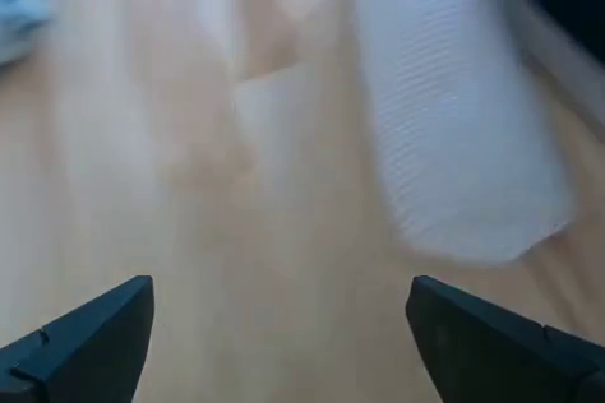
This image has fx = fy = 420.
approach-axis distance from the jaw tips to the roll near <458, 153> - 0.045 metres.
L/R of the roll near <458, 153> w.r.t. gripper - Right.
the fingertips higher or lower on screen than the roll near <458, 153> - Lower.
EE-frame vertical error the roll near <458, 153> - Up: 0.031 metres.
